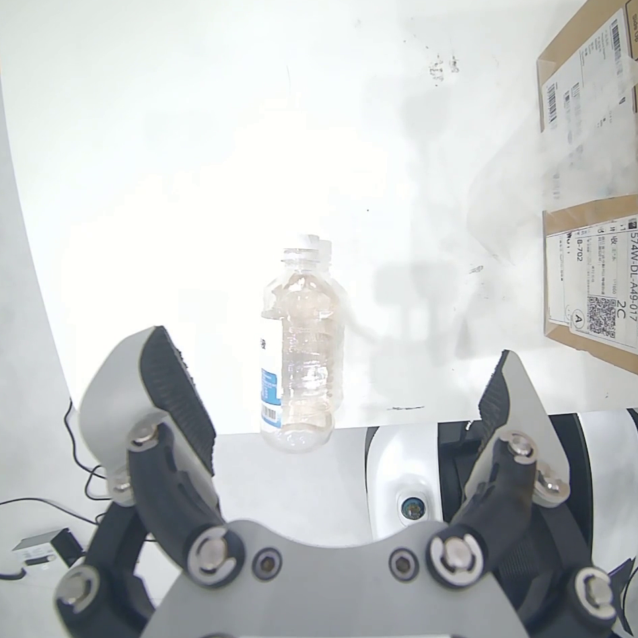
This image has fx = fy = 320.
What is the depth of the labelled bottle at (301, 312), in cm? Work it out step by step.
Physical size ~ 18.8 cm
Opposite edges: (301, 235), (301, 451)
Size in pixels = 451 - 235 = 216 px
Depth = focal length * physical size / size in pixels = 320 * 18.8 / 216 = 27.9 cm
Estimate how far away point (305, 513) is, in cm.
107.2
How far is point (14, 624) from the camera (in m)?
1.274
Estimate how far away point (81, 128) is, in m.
0.286
